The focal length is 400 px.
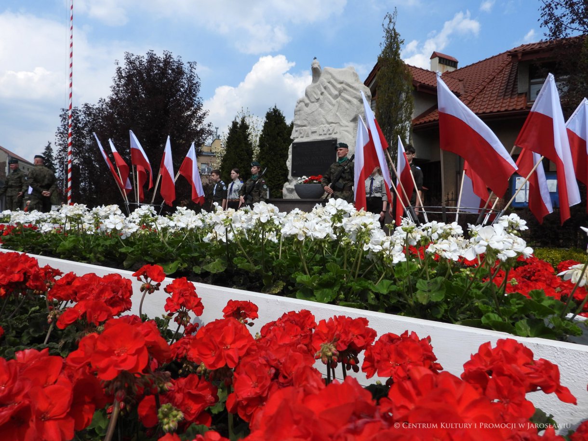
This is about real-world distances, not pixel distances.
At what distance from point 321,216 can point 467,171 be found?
6.17 feet

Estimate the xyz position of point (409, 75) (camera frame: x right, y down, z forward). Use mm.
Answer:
(4110, -5144, 14359)

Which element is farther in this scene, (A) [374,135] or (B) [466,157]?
(A) [374,135]

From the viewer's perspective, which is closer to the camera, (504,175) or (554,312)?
(554,312)

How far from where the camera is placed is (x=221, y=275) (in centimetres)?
322

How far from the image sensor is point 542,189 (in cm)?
362

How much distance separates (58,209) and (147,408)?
665 centimetres

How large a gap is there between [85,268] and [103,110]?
1308 cm

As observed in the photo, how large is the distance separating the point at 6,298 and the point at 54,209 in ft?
19.7

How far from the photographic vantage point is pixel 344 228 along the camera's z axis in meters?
2.49

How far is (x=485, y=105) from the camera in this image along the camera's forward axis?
15547 mm

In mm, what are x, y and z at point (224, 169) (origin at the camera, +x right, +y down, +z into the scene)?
(-4525, -3288, 26312)

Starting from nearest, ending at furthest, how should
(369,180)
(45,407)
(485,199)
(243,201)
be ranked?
(45,407), (485,199), (369,180), (243,201)

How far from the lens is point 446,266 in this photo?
269 centimetres

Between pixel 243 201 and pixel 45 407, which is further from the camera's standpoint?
pixel 243 201

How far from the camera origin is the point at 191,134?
1430 cm

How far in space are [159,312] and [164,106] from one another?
12.5 m

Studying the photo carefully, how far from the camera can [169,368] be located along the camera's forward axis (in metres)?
1.90

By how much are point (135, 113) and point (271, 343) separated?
46.6 feet

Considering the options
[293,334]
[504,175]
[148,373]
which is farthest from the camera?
[504,175]

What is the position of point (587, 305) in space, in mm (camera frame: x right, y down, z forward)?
(1685, 486, 2322)

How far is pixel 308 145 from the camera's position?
10102mm

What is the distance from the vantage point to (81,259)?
13.7ft
